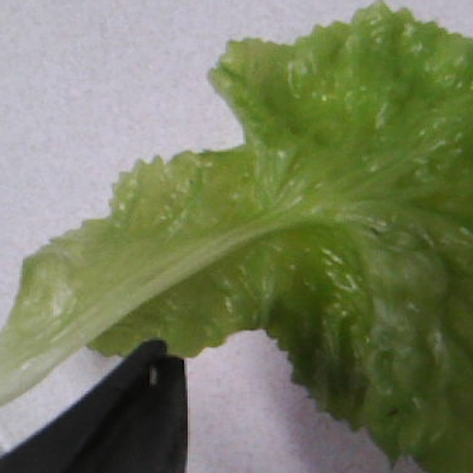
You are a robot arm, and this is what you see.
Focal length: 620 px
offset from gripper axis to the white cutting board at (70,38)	Left 8.1cm, up 5.2cm
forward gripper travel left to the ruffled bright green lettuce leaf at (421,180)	5.0cm
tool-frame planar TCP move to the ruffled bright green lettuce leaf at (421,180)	Right 2.2cm, up 2.4cm
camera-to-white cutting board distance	19.5cm
